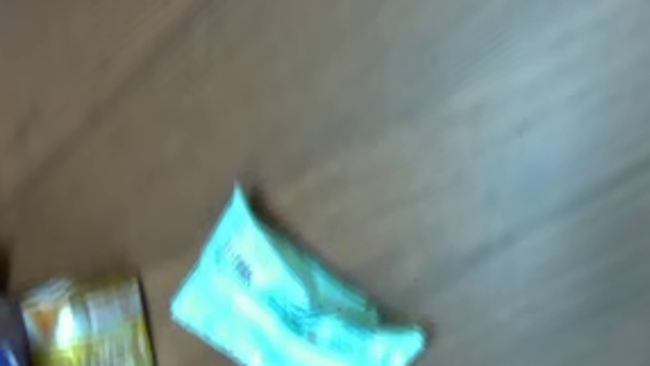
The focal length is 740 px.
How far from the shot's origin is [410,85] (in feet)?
1.213

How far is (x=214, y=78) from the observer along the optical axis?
0.413 meters

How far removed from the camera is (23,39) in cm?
46.3

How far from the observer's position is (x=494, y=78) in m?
0.353

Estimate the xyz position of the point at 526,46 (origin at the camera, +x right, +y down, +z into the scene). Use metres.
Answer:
(0.095, -0.064, 0.346)

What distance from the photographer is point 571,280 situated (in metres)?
0.344

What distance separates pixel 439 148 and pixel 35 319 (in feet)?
0.762

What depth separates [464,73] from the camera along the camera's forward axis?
1.176 feet

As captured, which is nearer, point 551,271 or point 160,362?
point 551,271

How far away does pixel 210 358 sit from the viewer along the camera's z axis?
427mm

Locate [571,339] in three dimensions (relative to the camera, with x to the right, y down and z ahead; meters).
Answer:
(0.119, 0.076, 0.345)

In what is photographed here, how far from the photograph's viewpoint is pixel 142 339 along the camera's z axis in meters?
0.434

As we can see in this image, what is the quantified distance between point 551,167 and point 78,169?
278mm

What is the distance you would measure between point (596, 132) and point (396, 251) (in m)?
0.114

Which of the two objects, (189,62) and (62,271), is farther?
(62,271)

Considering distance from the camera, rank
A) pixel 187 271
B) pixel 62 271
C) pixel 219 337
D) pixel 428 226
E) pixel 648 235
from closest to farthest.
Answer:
pixel 648 235 → pixel 428 226 → pixel 219 337 → pixel 187 271 → pixel 62 271

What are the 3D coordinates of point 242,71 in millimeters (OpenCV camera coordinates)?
(-44, -60, 406)

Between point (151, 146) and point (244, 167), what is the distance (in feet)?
0.202

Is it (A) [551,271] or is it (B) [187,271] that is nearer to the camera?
(A) [551,271]

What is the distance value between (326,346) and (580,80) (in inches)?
6.95

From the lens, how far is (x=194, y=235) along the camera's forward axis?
1.393ft

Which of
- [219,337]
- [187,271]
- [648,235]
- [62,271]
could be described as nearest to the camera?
[648,235]

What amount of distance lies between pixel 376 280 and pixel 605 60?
0.513 ft
